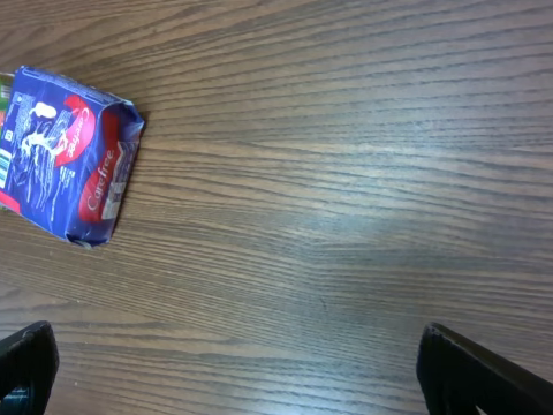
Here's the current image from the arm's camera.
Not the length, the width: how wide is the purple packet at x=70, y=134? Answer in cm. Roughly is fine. Around 12 cm, I'd say.
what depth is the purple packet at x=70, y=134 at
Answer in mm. The depth is 301 mm.
